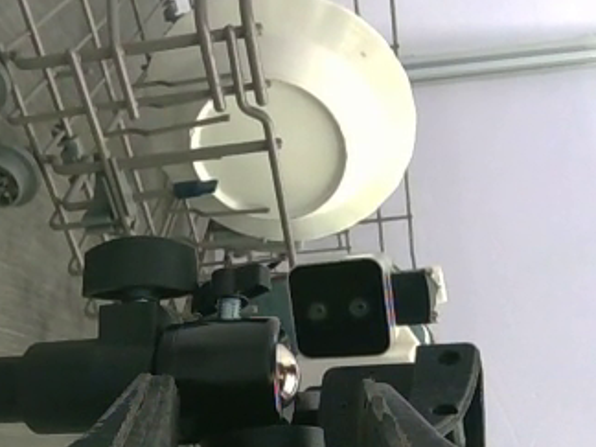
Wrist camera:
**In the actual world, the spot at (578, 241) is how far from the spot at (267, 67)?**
Roughly 22.8 in.

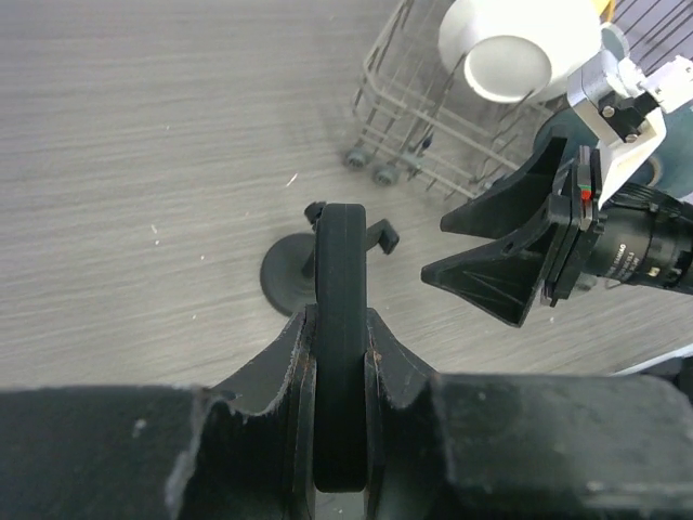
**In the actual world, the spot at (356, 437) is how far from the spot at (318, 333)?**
Roughly 1.0 in.

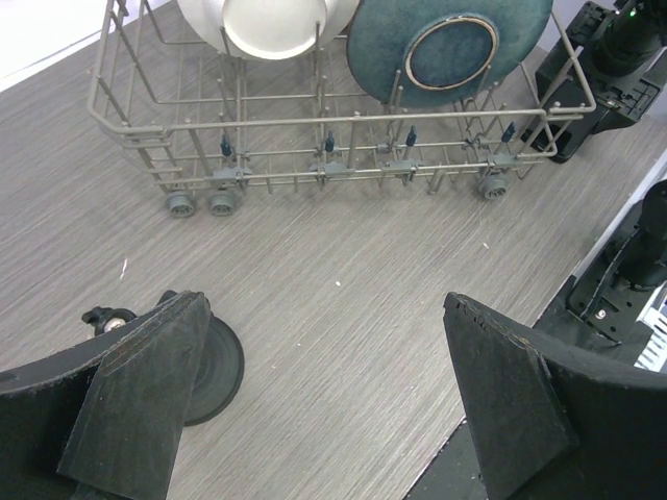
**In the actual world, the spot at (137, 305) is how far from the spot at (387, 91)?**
Roughly 14.5 in.

